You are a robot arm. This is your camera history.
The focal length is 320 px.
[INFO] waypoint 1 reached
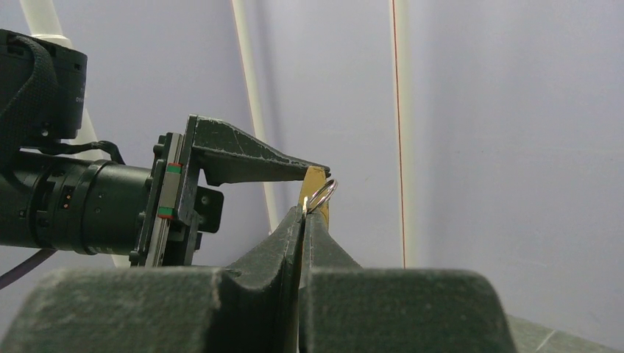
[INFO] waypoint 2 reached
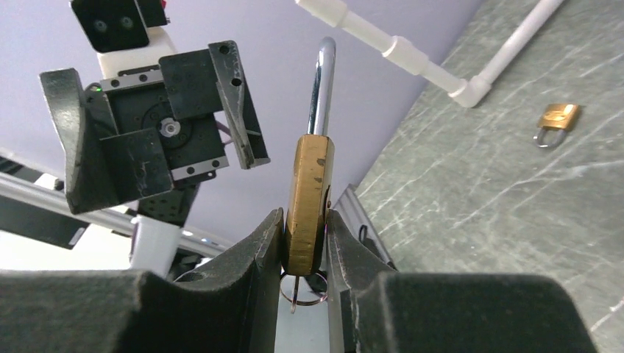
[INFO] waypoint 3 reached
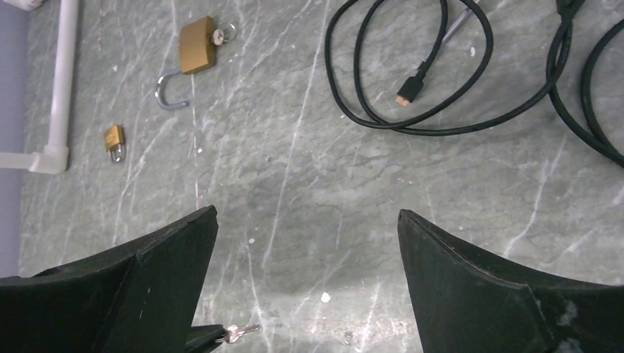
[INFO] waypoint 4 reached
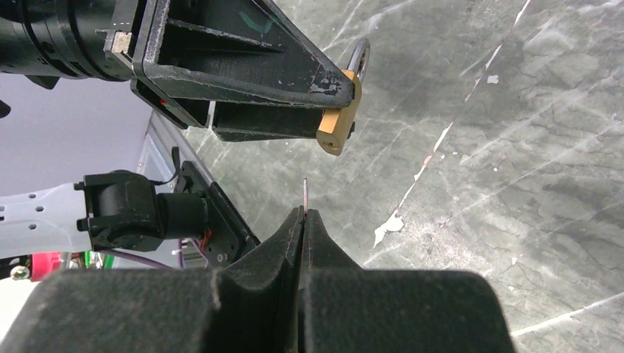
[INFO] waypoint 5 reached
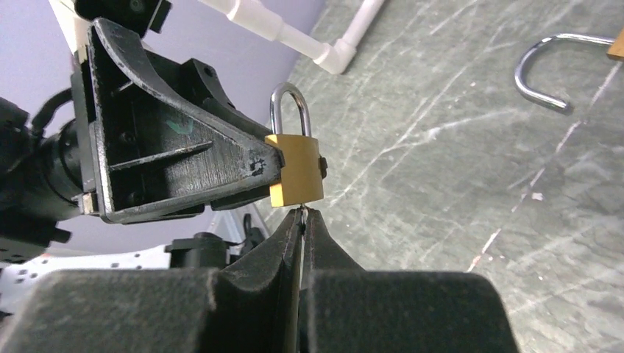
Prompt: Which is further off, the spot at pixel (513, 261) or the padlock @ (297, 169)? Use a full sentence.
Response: Comparing the padlock @ (297, 169) and the spot at pixel (513, 261), the more distant object is the spot at pixel (513, 261).

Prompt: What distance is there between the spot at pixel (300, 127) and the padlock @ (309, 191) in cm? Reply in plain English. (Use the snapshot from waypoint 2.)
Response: Straight-line distance, the spot at pixel (300, 127) to the padlock @ (309, 191): 61.1 cm.

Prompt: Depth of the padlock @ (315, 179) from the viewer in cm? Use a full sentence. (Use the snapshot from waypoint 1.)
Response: Looking through the camera, the padlock @ (315, 179) is about 17.8 cm away.

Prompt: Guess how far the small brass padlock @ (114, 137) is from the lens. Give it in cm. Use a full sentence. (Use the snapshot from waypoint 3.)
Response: The depth at the small brass padlock @ (114, 137) is 49.1 cm.

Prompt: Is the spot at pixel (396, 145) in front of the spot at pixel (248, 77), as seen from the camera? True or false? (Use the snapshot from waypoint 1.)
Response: True

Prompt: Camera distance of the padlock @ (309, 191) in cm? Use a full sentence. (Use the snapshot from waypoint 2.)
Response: The distance from the camera to the padlock @ (309, 191) is 11.4 cm.

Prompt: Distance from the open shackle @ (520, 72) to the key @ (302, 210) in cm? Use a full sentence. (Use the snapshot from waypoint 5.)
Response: Measured point to point, the key @ (302, 210) and the open shackle @ (520, 72) are 25.3 cm apart.

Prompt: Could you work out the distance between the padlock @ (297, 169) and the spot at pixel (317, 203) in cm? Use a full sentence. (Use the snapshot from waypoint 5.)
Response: distance from the padlock @ (297, 169) to the spot at pixel (317, 203) is roughly 32.2 cm

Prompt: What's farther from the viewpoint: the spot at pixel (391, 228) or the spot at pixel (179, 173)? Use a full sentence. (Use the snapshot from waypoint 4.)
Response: Of the spot at pixel (391, 228) and the spot at pixel (179, 173), the one sitting further away is the spot at pixel (179, 173).

